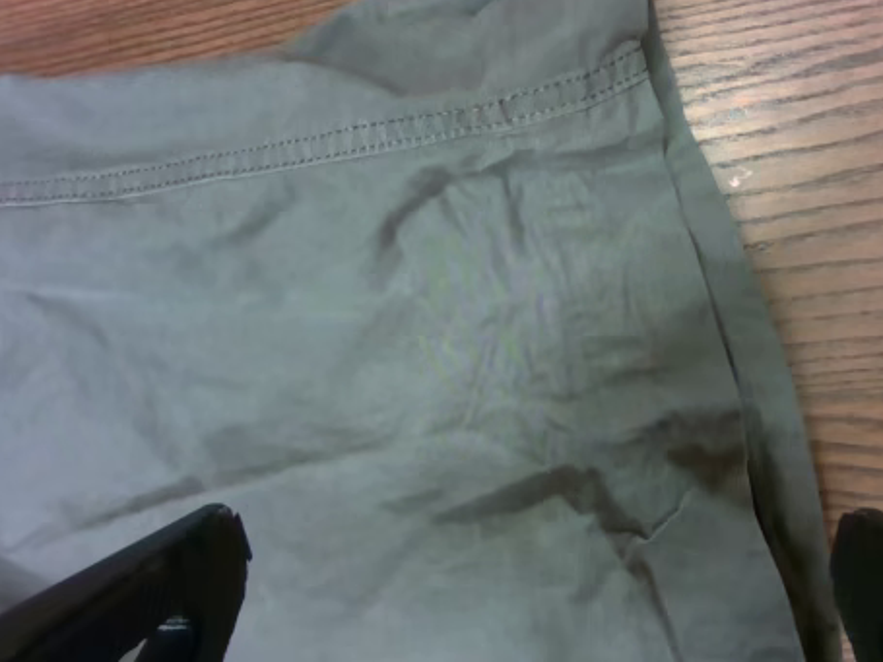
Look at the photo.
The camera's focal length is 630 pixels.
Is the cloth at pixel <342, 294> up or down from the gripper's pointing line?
down
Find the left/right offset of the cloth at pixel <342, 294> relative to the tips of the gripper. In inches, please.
3.2 in to the left
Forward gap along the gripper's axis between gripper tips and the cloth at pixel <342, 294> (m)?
0.164 m
